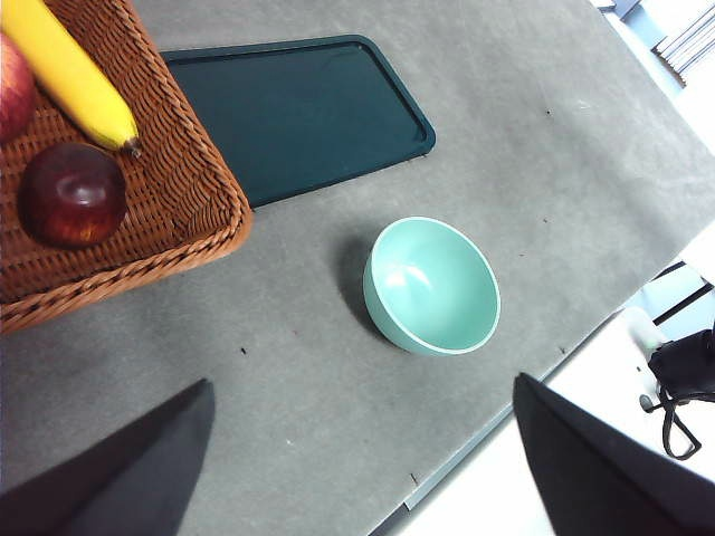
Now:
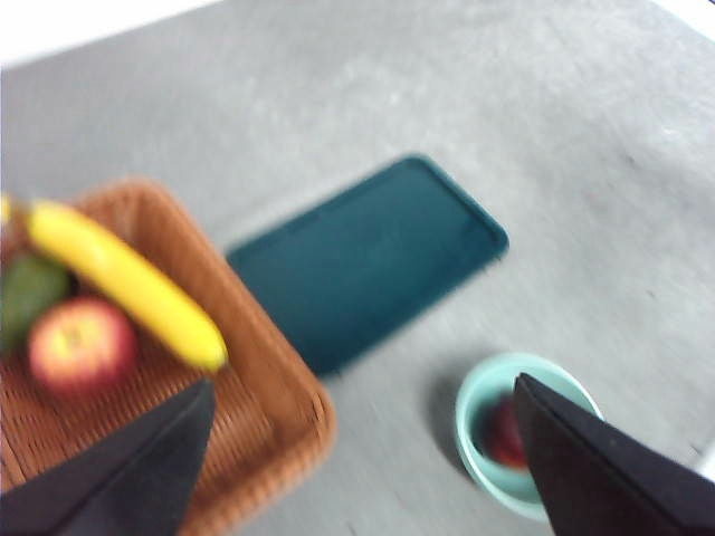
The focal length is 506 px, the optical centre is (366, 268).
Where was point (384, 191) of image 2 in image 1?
[327, 60]
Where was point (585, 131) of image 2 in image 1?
[515, 76]
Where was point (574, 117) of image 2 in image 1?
[508, 62]
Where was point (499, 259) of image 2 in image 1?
[424, 154]
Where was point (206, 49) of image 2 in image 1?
out of view
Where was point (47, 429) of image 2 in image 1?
out of view
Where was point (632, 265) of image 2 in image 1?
[535, 194]
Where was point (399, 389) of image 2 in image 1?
[311, 236]
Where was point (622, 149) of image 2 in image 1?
[543, 101]
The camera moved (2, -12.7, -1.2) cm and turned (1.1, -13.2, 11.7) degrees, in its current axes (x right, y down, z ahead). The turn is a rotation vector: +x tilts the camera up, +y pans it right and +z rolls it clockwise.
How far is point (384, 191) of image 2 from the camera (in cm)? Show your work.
In image 1: (327, 60)
Lens distortion: small
With the camera's turn undone = (327, 60) rotated by (-1.1, 13.2, -11.7) degrees = (403, 72)
Parallax in y = 72 - 191 = -119 px
Pixels from centre = 72 - 268 = -196 px
Depth = (focal length · move down - pixels from centre · move ahead) / parallax = (506 · (-12.7) - (-196) · (-1.2)) / (-119) = (-6426.2 - 235.2) / (-119) = -6661.4 / (-119) = 56.0 cm
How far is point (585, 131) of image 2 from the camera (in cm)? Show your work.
In image 1: (515, 76)
Lens distortion: small
With the camera's turn undone = (515, 76) rotated by (-1.1, 13.2, -11.7) degrees = (604, 29)
Parallax in y = 29 - 131 = -102 px
Pixels from centre = 29 - 268 = -239 px
Depth = (focal length · move down - pixels from centre · move ahead) / parallax = (506 · (-12.7) - (-239) · (-1.2)) / (-102) = (-6426.2 - 286.8) / (-102) = -6713 / (-102) = 65.8 cm
